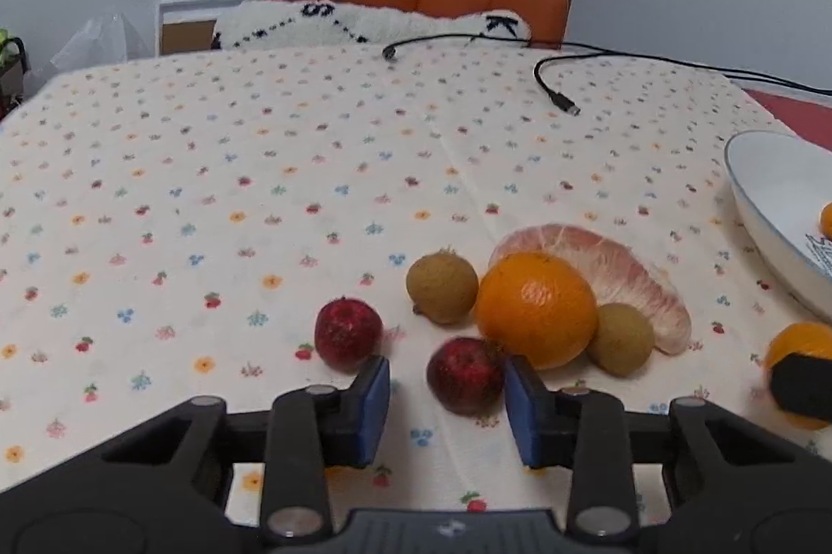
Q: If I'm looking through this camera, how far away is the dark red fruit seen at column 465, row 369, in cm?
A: about 16.2 cm
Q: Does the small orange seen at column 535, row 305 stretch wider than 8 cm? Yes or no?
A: no
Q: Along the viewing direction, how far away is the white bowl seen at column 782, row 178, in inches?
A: about 12.4 in
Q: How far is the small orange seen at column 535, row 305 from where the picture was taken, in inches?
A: about 6.6 in
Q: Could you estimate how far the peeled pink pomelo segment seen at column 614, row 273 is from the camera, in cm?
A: about 21.2 cm
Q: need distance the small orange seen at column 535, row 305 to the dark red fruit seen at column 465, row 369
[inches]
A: about 1.2 in
